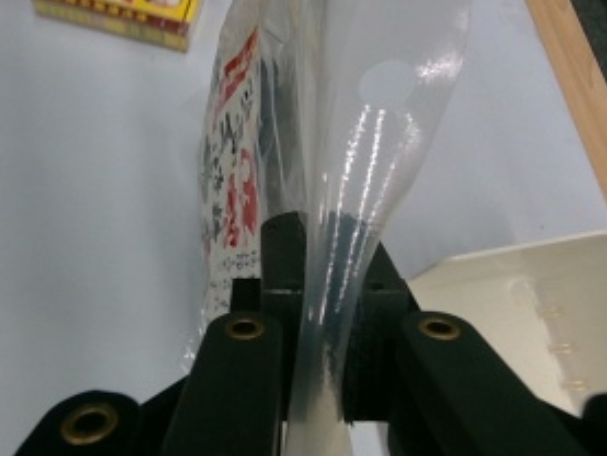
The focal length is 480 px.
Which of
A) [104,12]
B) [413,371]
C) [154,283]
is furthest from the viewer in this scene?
[104,12]

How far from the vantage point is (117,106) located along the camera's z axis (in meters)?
0.348

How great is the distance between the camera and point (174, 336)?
0.310 m

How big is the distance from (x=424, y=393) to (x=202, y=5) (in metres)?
0.397

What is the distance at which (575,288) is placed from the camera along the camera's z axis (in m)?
0.328

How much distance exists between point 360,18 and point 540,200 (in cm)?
35.7

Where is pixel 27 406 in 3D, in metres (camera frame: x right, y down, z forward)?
(-0.170, 0.110, 0.282)

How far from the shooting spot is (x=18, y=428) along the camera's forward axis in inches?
10.93

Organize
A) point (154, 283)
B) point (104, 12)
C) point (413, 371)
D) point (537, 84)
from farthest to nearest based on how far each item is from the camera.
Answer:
point (537, 84)
point (104, 12)
point (154, 283)
point (413, 371)

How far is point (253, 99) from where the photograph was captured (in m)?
0.146

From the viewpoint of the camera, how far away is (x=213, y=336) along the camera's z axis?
70 mm

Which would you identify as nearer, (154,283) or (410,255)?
(154,283)

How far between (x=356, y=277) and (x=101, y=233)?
0.926 ft

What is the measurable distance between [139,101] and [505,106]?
301mm

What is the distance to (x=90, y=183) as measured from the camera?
1.077 ft

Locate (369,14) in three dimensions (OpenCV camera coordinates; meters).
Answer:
(0.011, -0.037, 0.083)

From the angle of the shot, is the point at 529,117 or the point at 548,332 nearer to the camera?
the point at 548,332

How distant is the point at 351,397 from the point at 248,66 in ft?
0.365

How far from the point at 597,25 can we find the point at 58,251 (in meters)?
1.481

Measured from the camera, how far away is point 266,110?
131 millimetres

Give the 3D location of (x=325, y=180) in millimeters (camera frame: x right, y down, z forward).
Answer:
(4, -8, 82)

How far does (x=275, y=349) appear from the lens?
0.067m
